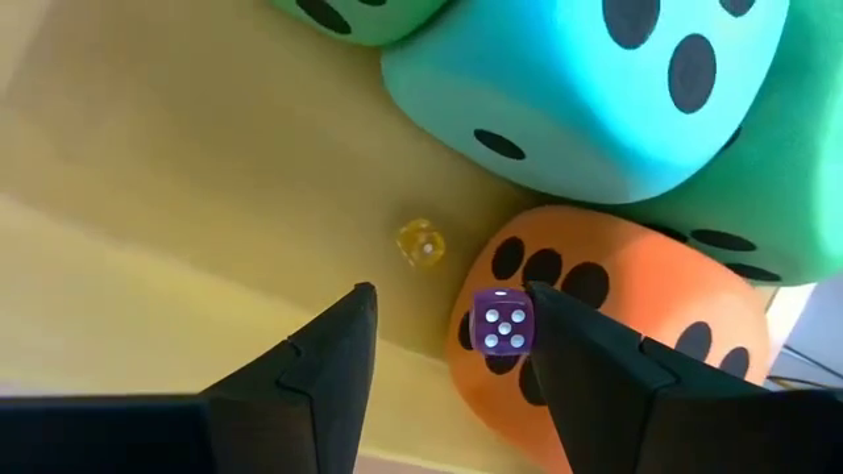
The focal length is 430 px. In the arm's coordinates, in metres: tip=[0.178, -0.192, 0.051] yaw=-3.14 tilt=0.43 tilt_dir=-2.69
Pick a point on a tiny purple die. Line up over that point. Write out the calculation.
Tiny purple die: at (502, 321)
Going straight down, the gripper lands at: (461, 308)
Error right in the picture ~ 0.004 m
Error up in the picture ~ 0.000 m
Picture right, in the arm's axes = (cos(yaw), sin(yaw)) = (cos(-3.14), sin(-3.14)) = (-1.000, -0.002)
Picture up, in the arm's axes = (-sin(yaw), cos(yaw)) = (0.002, -1.000)
Move = error right * picture right + error up * picture up = 0.004 * (-1.000, -0.002) + 0.000 * (0.002, -1.000) = (-0.004, 0.000) m
New position = tip + move = (0.178, -0.192) + (-0.004, 0.000) = (0.174, -0.192) m
Distance to move = sqrt((-0.004)**2 + 0.000**2) = 0.004 m
Lined up already (within 0.02 m)? 0.004 < 0.02, so yes
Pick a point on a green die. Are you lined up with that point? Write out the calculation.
Green die: at (366, 21)
Going straight down, the gripper lands at: (461, 308)
Error right in the picture ~ -0.020 m
Error up in the picture ~ 0.070 m
Picture right, in the arm's axes = (cos(yaw), sin(yaw)) = (cos(-3.14), sin(-3.14)) = (-1.000, -0.002)
Picture up, in the arm's axes = (-sin(yaw), cos(yaw)) = (0.002, -1.000)
Move = error right * picture right + error up * picture up = -0.020 * (-1.000, -0.002) + 0.070 * (0.002, -1.000) = (0.020, -0.070) m
New position = tip + move = (0.178, -0.192) + (0.020, -0.070) = (0.198, -0.262) m
Distance to move = sqrt(0.020**2 + (-0.070)**2) = 0.073 m
Lined up (within 0.02 m)? 0.073 >= 0.02, so no
